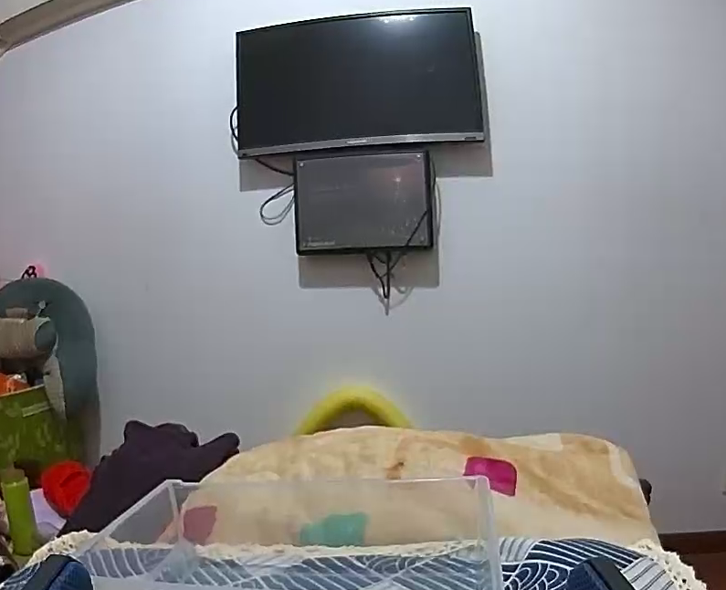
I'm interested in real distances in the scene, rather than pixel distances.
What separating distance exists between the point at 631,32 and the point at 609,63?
0.16m

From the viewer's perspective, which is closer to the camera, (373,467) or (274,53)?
(373,467)

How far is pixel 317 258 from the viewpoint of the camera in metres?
1.69

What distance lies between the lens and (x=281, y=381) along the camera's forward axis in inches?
67.69

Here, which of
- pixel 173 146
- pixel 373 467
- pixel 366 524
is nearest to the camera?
pixel 366 524

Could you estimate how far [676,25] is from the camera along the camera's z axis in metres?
1.50

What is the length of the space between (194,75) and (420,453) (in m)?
1.47

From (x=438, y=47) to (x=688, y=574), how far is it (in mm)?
1545

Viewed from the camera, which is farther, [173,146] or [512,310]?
[173,146]

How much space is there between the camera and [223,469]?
0.87 m

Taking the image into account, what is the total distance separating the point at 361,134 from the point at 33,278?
1.25 m

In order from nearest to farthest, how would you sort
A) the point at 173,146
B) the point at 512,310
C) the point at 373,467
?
the point at 373,467, the point at 512,310, the point at 173,146

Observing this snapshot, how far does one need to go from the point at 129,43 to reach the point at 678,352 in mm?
2081

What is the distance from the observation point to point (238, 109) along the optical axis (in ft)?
5.42

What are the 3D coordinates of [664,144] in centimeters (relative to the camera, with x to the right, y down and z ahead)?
(91.5, -49.9, 152.3)

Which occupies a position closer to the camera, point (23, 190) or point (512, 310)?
point (512, 310)

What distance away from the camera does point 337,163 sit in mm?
1602

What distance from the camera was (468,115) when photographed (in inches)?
61.17

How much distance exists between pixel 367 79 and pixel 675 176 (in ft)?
3.14

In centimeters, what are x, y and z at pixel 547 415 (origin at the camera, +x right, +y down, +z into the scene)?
(55.3, 34.0, 159.7)

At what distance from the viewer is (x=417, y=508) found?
394mm

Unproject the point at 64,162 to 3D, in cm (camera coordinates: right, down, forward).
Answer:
(-105.8, -52.9, 182.0)

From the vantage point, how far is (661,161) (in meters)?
1.52
